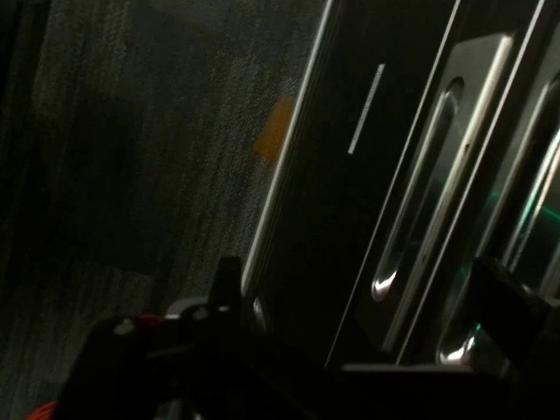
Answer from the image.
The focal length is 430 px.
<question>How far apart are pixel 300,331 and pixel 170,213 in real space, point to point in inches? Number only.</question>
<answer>20.8</answer>
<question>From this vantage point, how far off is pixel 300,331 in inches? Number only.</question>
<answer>18.0</answer>
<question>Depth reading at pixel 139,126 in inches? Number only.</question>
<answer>33.4</answer>
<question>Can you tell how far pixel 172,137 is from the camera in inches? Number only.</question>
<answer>34.1</answer>
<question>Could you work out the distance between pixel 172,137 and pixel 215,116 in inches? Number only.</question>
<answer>3.8</answer>
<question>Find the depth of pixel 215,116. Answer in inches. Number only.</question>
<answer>34.2</answer>
